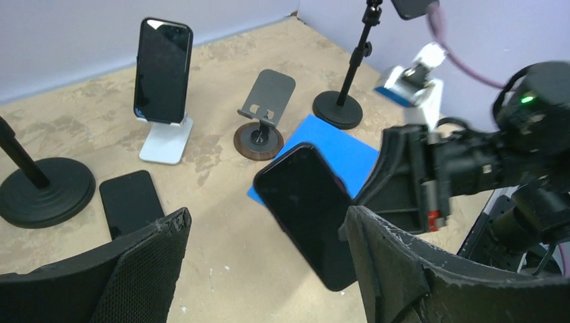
Q: If I push the black phone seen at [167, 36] from its left side, will it move toward the centre or away from the centre of the photo?
A: toward the centre
Q: If the black phone were shoved to the left across the picture, would it head toward the edge or the middle?
A: the edge
Q: To move the white stand seen at [167, 139] away from the middle of the image, do I slide it left or right?
A: left
